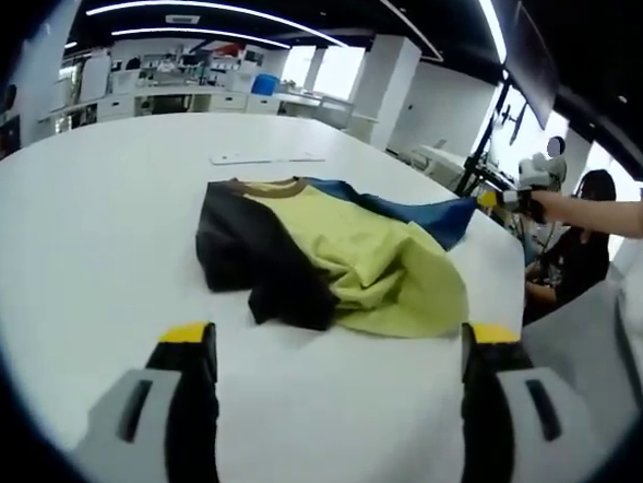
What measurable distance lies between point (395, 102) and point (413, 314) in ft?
16.094

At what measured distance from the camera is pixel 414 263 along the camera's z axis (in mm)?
210

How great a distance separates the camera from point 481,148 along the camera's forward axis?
781mm

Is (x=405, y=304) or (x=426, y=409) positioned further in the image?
(x=405, y=304)

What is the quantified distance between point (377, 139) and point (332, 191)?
447.6 cm

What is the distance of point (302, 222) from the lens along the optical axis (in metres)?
0.313

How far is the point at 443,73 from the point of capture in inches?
142.37

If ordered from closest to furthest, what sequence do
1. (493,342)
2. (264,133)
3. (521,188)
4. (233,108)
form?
(493,342), (521,188), (264,133), (233,108)

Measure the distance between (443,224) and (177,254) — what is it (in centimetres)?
43.0

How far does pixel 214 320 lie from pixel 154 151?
0.448 metres

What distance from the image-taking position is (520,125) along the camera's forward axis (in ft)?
3.437

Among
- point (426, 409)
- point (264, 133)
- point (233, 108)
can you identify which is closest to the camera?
point (426, 409)

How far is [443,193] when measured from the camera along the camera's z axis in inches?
26.99

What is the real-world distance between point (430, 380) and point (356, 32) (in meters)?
5.936

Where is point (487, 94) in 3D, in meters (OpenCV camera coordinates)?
(3.487, -3.080, 3.151)

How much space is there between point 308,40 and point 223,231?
7.665 meters

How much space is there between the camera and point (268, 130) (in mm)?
710

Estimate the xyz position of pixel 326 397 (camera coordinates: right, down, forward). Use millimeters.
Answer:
(2, 118, 145)

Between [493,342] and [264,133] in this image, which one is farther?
[264,133]

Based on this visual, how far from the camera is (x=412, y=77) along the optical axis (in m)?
3.665

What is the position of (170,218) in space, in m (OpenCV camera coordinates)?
(-0.196, -0.027, 0.250)

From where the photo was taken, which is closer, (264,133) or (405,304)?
(405,304)

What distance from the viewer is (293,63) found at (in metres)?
5.571
